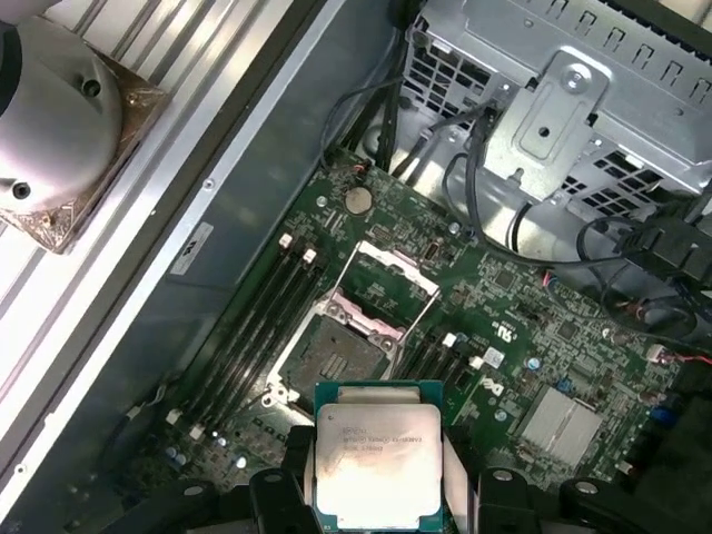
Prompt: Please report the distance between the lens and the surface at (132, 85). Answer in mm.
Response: 355 millimeters

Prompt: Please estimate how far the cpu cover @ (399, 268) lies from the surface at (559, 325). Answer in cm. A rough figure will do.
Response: 12 centimeters

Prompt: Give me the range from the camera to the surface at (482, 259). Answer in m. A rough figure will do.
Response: 0.33 meters

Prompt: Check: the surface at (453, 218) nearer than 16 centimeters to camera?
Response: no

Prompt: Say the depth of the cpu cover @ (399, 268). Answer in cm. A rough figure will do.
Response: 33 centimeters

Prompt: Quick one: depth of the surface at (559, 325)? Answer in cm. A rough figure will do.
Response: 32 centimeters

